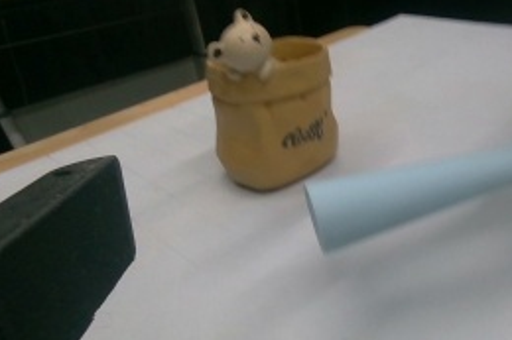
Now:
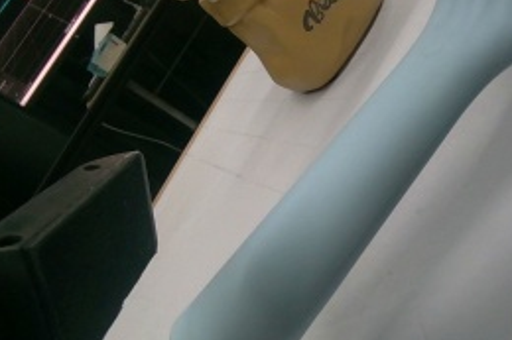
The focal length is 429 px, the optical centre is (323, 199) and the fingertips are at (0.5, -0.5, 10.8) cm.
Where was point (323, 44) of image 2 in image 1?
[286, 162]
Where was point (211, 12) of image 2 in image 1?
[218, 80]
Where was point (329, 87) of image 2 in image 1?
[266, 195]
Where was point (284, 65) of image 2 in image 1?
[245, 156]
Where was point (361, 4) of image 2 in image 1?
[323, 152]
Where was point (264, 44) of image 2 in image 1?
[244, 134]
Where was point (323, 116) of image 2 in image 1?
[256, 215]
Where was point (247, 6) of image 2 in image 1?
[253, 100]
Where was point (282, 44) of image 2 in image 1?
[260, 143]
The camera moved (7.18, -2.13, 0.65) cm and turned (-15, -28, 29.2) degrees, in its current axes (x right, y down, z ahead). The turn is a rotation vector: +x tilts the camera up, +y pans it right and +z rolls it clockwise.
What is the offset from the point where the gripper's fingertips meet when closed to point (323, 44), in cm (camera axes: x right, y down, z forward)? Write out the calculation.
Same point in image 1: (286, 162)
Lens distortion: small
Corrected for the turn = (286, 162) rotated by (15, 28, -29.2) degrees = (453, 8)
Parallax in x = 453 - 323 = 130 px
Pixels from centre = 453 - 323 = 130 px
Depth = (focal length * move right - pixels from centre * move ahead) / parallax = (429 * 7.18 - 130 * 0.65) / 130 = (3080.22 - 84.5) / 130 = 2995.72 / 130 = 23.0 cm
Right of the camera = (x - centre x) * depth / focal length = (323 - 323) * 23.0 / 429 = 0.0 cm
Down from the camera = (y - centre y) * depth / focal length = (44 - 199) * 23.0 / 429 = -8.3 cm
From the fingertips = (right, down, depth) - fingertips = (0.0, -8.3, 23.0) - (0.5, -0.5, 10.8) = (-0.5, -7.8, 12.2) cm
Would closing now pinch that exact spot? no
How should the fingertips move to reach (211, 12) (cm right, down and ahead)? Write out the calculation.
Same point in image 1: (218, 80)
Lens distortion: small
Corrected for the turn = (218, 80) rotated by (15, 28, -29.2) degrees = (345, -24)
Parallax in x = 345 - 211 = 134 px
Pixels from centre = 345 - 323 = 22 px
Depth = (focal length * move right - pixels from centre * move ahead) / parallax = (429 * 7.18 - 22 * 0.65) / 134 = (3080.22 - 14.3) / 134 = 3065.92 / 134 = 22.9 cm
Right of the camera = (x - centre x) * depth / focal length = (211 - 323) * 22.9 / 429 = -6.0 cm
Down from the camera = (y - centre y) * depth / focal length = (12 - 199) * 22.9 / 429 = -10.0 cm
From the fingertips = (right, down, depth) - fingertips = (-6.0, -10.0, 22.9) - (0.5, -0.5, 10.8) = (-6.5, -9.5, 12.1) cm
Would closing now pinch that exact spot? no
